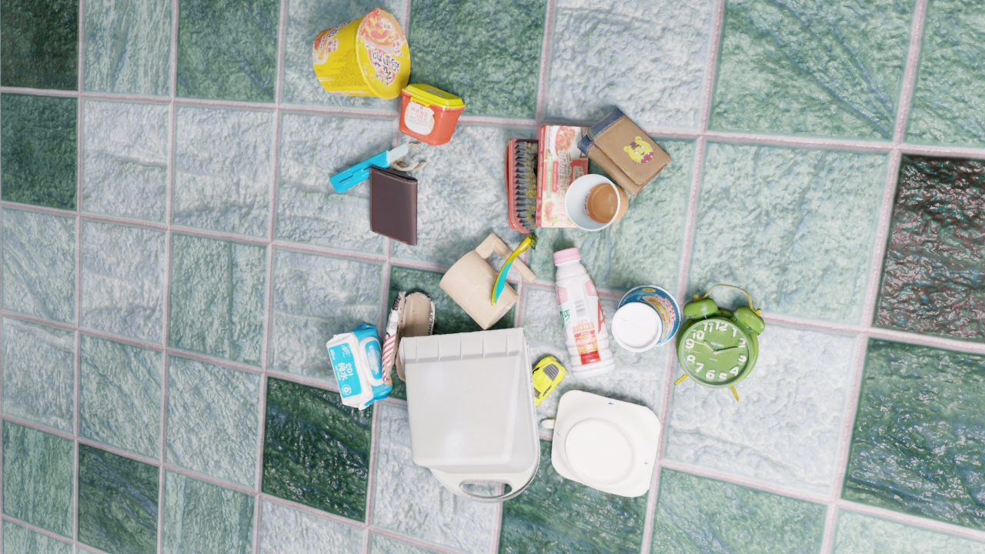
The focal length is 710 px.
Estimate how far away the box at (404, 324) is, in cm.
120.3
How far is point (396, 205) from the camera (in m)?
1.179
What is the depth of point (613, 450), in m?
1.080
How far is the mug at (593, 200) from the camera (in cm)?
102.7
